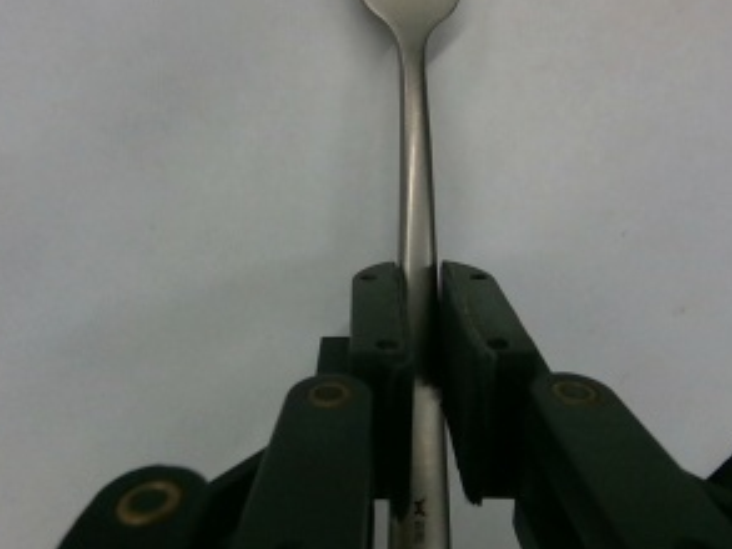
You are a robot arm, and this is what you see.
So how far away from us is point (535, 303) in this picture, in centimetres? Round it. Leave out the unit.

12

So how far away from us is point (83, 245) in this picture, in centimetres? Round it. Leave out the unit.

12

So how far away from us is point (238, 33) in this picture, in centimetres? Round it. Leave out the unit.

12

So how far away from us is point (658, 140) in this picture, in centimetres? Round it. Leave out the unit.

13

So how far away from us is point (36, 238) in this picture, in centimetres? Round it. Leave out the unit.

12

So how far away from us is point (723, 96) in this picture, in centimetres? Round it. Leave out the unit.

13

Tell me how far into the scene point (640, 46) sits, measured from the camera. In centimetres, please. Round it. Leave out the unit.

13

If you measured straight from point (640, 46) to point (36, 238) with a ruler, what would you get, in centimetres? Round it. Leave out the unit.

14

